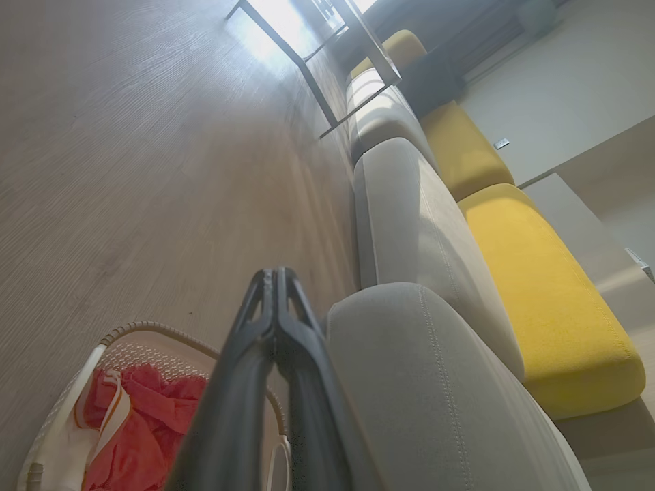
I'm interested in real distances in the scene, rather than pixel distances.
I'd like to know the distance between the spot at column 102, row 131 and the spot at column 601, row 208. Roughly is fine. Tell me briefly. They're about 3.0 m apart.
Is the gap between the camera and the spot at column 575, row 103 smaller than 1.9 m? no
Estimate, in the real 3D scene, the distance from the spot at column 479, row 79 to the spot at column 363, row 181. Roughly is fine. Tell me briefly. 2.8 m
Which one is farther, camera-wise: the spot at column 479, row 79 or the spot at column 363, row 181? Tell me briefly. The spot at column 479, row 79 is more distant.
distance from camera to the spot at column 601, row 208? Roughly is fine. Tell me briefly. About 2.5 m from the camera.
At what distance from the camera does the spot at column 628, row 204 appear? Roughly is fine. Tell me briefly. Roughly 2.4 m.
